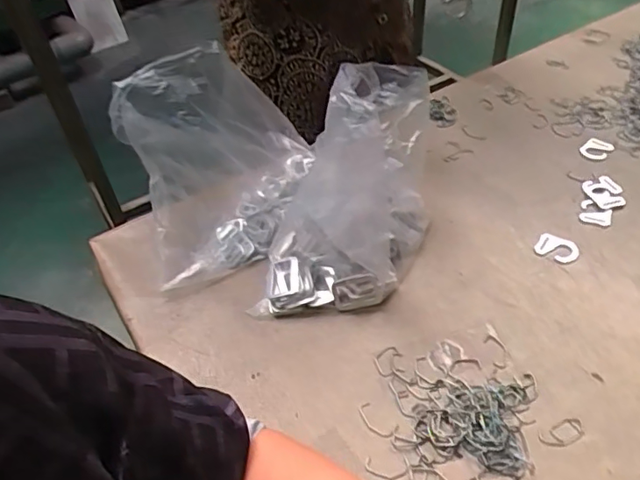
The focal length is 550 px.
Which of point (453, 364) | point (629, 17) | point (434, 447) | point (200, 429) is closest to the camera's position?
point (200, 429)

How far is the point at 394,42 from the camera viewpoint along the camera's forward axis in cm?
97.7

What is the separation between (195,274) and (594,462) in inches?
17.20

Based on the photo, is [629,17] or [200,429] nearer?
[200,429]

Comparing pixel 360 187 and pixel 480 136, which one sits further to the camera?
pixel 480 136

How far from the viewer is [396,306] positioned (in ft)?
1.933

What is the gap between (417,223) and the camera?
65.8 centimetres

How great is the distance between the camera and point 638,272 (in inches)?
23.97

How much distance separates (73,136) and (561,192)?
1.027 meters

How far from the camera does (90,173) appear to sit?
129.9cm

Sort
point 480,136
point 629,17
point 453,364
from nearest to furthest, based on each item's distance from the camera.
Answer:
1. point 453,364
2. point 480,136
3. point 629,17

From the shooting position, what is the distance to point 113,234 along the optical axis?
70.8 cm

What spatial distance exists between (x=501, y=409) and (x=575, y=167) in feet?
1.336

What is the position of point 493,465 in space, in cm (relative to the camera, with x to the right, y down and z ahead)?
(14.5, 18.9, 45.9)

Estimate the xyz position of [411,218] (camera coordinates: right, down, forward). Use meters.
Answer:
(0.109, -0.025, 0.650)

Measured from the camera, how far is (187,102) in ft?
1.918

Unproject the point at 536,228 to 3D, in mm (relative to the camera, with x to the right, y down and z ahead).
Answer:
(262, -14, 664)

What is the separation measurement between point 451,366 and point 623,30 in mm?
830

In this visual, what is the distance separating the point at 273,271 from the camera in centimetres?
60.8

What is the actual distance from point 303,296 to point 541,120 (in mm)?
510

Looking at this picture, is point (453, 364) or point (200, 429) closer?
point (200, 429)

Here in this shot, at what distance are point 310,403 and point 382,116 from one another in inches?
12.55

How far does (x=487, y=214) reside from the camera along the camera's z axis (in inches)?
27.06
